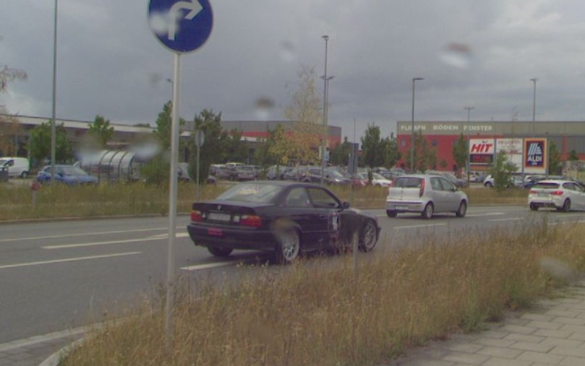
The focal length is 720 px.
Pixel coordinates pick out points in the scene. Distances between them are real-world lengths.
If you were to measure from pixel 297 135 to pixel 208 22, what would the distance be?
33.7 meters

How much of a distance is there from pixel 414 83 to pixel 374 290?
36363 millimetres

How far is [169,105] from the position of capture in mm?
58420

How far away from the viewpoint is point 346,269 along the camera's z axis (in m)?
10.0

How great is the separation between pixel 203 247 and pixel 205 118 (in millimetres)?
31359

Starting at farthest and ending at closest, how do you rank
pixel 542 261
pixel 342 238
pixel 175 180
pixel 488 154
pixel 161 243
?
pixel 488 154 → pixel 175 180 → pixel 161 243 → pixel 342 238 → pixel 542 261

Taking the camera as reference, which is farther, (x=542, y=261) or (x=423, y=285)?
(x=542, y=261)

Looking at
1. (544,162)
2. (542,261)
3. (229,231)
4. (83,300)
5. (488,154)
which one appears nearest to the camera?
(83,300)

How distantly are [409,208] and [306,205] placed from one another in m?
11.6

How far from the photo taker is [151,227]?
18.2 metres

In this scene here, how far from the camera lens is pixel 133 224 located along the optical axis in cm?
1939

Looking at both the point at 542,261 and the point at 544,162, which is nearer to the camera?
the point at 542,261

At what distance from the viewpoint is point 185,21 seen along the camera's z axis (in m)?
5.91

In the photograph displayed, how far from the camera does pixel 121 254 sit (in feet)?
41.8

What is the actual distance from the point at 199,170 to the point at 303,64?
8405mm

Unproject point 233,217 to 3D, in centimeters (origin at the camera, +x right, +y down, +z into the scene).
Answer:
(-91, 52, 1143)

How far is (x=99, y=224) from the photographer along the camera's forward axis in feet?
62.3

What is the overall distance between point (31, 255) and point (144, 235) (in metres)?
3.87

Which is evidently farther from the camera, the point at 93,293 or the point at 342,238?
the point at 342,238

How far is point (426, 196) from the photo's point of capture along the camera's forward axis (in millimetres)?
23753

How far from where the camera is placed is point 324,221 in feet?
42.3

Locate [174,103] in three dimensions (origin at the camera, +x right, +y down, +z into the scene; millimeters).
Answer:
(-9496, -6216, 58678)

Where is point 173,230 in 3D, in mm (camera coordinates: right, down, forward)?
(-2786, 1080, 17191)
